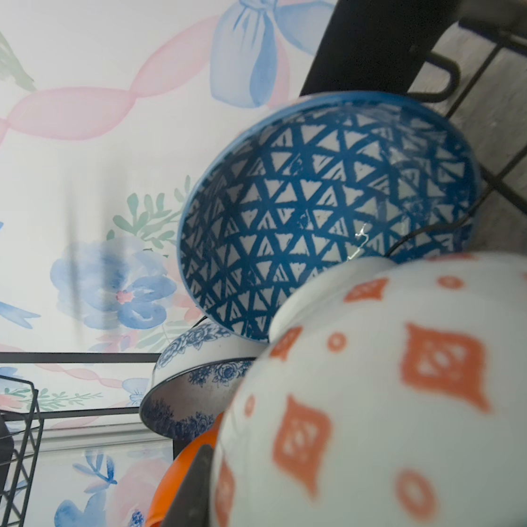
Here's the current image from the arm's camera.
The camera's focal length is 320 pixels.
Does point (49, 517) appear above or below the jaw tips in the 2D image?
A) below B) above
A) below
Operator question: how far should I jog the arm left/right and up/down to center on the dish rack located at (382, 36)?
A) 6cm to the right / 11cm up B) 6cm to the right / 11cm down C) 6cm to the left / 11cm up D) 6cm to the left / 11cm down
A) 6cm to the right / 11cm up
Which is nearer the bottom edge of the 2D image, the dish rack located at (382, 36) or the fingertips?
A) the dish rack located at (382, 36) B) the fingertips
B) the fingertips
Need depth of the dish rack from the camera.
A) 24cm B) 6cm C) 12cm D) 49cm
C) 12cm
